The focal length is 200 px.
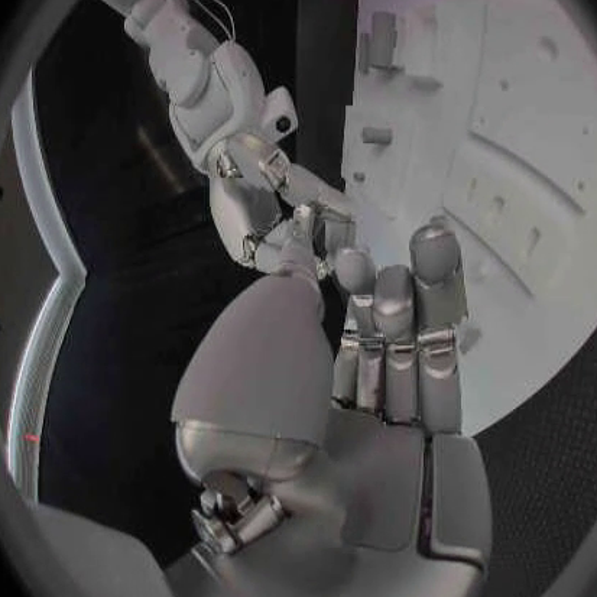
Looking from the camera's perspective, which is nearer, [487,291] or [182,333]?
[487,291]

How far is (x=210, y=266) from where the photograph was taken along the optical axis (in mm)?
1078

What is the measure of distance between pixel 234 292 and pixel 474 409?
0.947 m

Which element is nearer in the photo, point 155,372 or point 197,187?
point 155,372

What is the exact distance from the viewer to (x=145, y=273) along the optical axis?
1102 mm

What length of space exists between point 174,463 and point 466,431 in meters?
0.785

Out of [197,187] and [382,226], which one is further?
[197,187]

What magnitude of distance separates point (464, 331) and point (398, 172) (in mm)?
163

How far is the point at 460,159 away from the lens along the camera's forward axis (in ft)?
0.399

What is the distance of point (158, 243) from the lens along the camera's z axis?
4.255ft

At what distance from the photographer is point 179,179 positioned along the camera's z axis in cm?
112.2

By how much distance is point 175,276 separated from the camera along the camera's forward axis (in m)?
1.055

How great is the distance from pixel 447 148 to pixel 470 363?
184 mm

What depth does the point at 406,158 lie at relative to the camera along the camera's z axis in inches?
7.19

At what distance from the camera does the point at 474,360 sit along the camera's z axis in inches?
6.10

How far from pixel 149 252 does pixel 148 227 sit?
14.6 centimetres

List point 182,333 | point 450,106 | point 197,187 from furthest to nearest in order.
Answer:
point 197,187
point 182,333
point 450,106

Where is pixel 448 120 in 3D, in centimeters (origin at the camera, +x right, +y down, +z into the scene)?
(13.6, -13.4, 12.0)

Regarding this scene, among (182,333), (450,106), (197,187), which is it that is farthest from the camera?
(197,187)

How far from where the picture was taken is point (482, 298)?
13.6 cm

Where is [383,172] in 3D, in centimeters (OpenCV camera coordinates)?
(10.6, -12.9, 21.7)

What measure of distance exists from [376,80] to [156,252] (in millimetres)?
1544

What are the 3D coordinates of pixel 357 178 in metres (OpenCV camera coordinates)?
(0.083, -0.139, 0.255)
